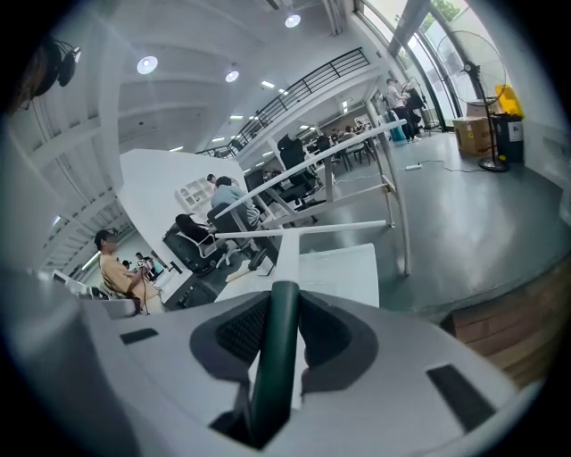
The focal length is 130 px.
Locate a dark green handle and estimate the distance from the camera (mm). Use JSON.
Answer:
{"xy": [277, 349], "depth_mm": 72}

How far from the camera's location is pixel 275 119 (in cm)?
459.8

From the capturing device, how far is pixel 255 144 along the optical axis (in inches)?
212.47

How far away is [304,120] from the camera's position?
180.69 inches

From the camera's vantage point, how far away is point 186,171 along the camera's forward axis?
3.064 meters

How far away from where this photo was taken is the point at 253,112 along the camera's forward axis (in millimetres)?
4860

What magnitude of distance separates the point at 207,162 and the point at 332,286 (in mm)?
4713

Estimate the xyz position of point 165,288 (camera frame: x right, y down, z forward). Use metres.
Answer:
(-1.351, 0.710, 1.153)

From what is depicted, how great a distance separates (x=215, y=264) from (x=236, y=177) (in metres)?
3.274

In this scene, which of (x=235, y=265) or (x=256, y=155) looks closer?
(x=235, y=265)

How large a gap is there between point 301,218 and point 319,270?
1.982 ft

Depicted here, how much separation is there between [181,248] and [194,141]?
539.7 cm

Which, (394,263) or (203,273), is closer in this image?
(394,263)

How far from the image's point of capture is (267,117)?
188.16 inches

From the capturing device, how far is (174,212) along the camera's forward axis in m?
2.612

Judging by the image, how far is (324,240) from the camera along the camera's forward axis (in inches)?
49.24

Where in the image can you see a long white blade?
[303,231]

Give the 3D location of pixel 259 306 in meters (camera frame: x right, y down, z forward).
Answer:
(-0.017, 0.055, 0.084)

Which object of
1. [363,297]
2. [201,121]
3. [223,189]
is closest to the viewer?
[363,297]
